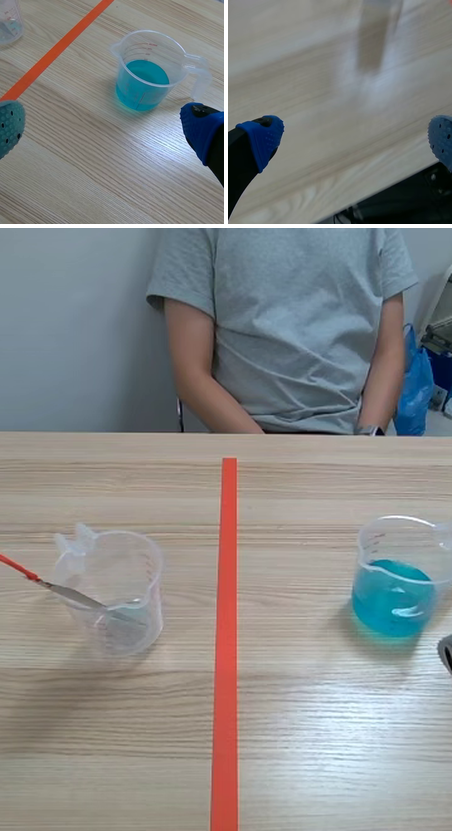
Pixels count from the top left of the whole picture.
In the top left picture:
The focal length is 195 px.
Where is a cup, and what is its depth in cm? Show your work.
Pixel: (149, 71)
Edges: (153, 31), (166, 95)
Apparent span = √((166 − 153)² + (95 − 31)²) = 65 px
True span ≈ 9.0 cm
Depth = focal length × true span / apparent span = 195 × 9.0 / 65 = 27.0 cm
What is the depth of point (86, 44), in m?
0.35
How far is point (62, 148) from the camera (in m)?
0.27
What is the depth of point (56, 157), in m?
0.26
